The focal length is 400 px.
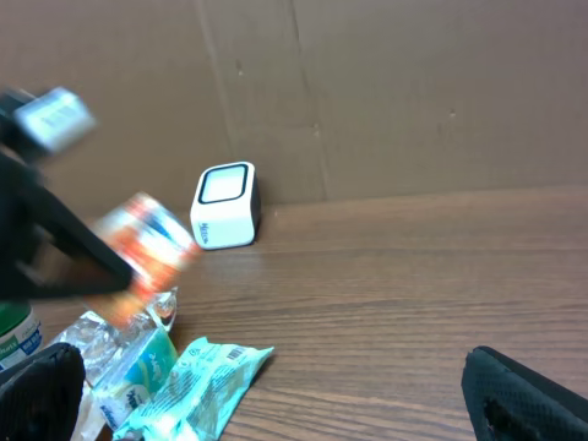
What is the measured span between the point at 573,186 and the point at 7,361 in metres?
0.684

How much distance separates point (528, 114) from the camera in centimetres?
51.8

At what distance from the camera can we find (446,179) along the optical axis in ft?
1.921

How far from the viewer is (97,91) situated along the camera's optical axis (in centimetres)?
68.8

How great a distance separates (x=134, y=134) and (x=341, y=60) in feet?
1.292

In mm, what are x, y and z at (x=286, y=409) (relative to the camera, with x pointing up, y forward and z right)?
(-146, 305, -6)

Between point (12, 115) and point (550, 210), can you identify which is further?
point (550, 210)

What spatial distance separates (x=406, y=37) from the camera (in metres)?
0.515

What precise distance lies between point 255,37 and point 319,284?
14.42 inches

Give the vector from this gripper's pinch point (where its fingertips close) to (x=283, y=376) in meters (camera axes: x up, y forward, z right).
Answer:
(-0.097, 0.240, -0.004)

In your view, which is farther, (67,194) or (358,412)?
(67,194)

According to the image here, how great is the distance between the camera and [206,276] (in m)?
0.508

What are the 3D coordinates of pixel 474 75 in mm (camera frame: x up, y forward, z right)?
(185, 514, 230)

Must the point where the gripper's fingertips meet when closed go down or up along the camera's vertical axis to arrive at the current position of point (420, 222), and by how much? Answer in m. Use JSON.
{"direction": "up", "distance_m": 0.032}

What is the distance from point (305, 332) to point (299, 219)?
0.252 m

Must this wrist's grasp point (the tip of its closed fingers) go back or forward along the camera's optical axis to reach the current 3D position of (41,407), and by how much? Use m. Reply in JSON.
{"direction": "back", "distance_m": 0.018}

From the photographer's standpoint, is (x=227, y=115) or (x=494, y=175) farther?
(x=227, y=115)

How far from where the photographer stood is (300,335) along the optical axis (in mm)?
378

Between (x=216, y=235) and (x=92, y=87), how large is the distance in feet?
1.250

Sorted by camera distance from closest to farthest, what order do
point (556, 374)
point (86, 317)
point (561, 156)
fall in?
point (556, 374) < point (86, 317) < point (561, 156)

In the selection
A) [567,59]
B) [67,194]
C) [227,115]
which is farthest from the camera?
[67,194]

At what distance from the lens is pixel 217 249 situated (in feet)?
1.871

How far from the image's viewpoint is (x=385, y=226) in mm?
536

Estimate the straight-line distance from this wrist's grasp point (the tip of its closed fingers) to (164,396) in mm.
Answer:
237

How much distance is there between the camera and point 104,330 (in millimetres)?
393

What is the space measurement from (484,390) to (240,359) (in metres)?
0.265

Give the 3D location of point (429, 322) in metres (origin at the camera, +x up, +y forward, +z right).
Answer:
(-0.091, 0.360, 0.121)
